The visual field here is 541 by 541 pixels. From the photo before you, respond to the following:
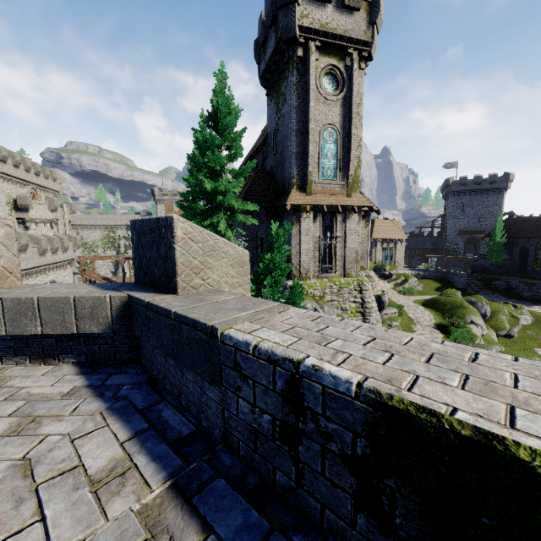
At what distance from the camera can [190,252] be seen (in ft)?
11.1

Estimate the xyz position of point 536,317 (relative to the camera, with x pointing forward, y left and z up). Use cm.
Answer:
(3005, -2953, -521)

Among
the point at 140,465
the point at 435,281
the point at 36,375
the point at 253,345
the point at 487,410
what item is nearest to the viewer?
the point at 487,410

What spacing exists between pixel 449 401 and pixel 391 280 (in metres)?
40.7

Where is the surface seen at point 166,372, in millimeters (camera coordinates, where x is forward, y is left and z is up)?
(3084, 1181, -1161)

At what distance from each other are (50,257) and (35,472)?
131ft

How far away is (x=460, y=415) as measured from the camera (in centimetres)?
115

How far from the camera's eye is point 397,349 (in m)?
1.80

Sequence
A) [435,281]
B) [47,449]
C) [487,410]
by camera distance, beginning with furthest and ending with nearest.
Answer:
1. [435,281]
2. [47,449]
3. [487,410]

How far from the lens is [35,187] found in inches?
1779

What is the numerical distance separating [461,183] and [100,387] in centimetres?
7306

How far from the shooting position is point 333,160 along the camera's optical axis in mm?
20234

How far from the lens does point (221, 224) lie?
52.0ft

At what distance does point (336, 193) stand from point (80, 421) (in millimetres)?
20449

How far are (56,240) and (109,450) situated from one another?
4044 cm

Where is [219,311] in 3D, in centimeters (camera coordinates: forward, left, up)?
(262, 50, -40)

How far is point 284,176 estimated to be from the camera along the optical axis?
20797mm

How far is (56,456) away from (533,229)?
56702 millimetres

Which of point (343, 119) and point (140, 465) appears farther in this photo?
point (343, 119)

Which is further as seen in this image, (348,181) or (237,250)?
(348,181)

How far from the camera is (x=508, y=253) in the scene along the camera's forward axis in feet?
142

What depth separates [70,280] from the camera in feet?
129

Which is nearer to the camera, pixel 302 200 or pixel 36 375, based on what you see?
pixel 36 375
